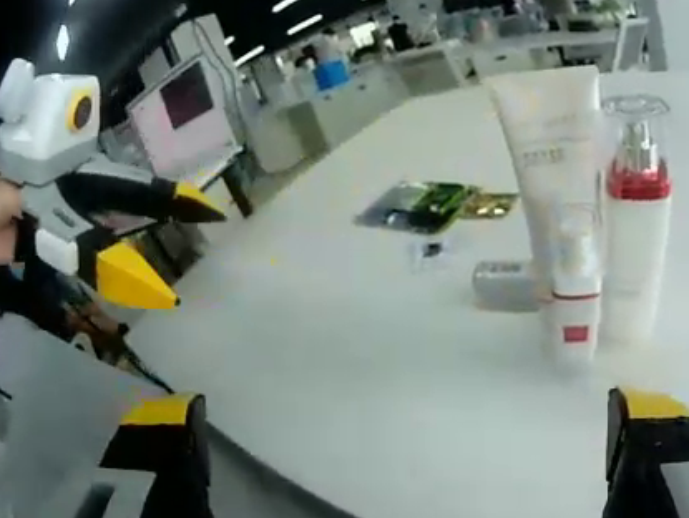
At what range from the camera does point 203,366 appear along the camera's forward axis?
0.381 metres

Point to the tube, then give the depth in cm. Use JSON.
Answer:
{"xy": [552, 160], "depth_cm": 15.8}

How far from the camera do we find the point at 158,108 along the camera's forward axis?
0.734 m

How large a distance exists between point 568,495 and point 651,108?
0.708 ft

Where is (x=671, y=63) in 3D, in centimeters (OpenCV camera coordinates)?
(227.0, -141.5, 137.8)

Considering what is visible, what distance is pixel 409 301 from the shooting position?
0.332 metres

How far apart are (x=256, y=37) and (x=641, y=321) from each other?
6090 mm

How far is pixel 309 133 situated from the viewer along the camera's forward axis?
3538 mm

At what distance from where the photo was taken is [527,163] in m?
0.168

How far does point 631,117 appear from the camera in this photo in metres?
0.118

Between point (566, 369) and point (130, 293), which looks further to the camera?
point (566, 369)

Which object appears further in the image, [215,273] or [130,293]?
[215,273]

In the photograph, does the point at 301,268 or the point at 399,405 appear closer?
the point at 399,405

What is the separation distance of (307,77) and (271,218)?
2965mm

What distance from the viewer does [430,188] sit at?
506 mm

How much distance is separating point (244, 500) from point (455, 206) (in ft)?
1.329

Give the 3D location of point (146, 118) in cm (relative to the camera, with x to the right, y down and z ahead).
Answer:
(-53.3, -35.0, 76.5)

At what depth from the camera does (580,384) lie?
18.6cm
